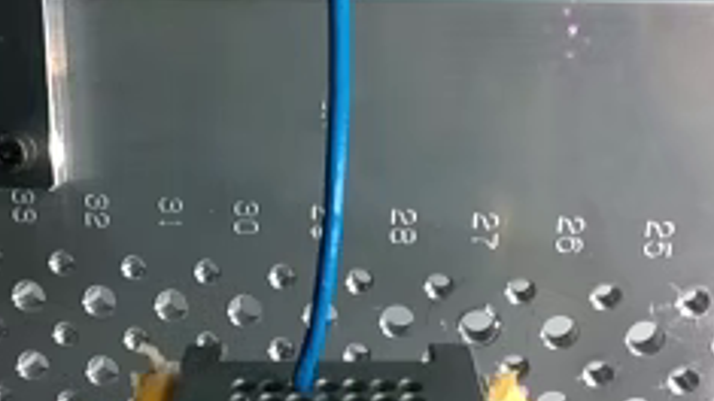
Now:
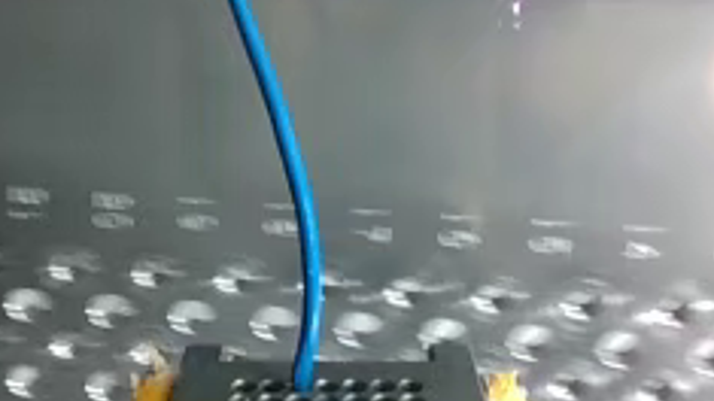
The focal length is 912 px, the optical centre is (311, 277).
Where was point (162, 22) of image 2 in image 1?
out of view
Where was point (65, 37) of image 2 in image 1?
out of view
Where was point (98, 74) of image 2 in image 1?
out of view
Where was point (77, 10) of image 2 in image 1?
out of view
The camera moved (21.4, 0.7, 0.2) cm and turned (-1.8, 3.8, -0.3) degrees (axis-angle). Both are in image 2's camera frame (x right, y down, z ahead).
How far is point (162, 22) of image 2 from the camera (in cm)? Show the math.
Match in image 1: out of view, so can't triangulate
Depth ≈ 19.7 cm
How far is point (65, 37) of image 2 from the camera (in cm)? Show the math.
Match in image 1: out of view, so can't triangulate
Depth ≈ 20.1 cm
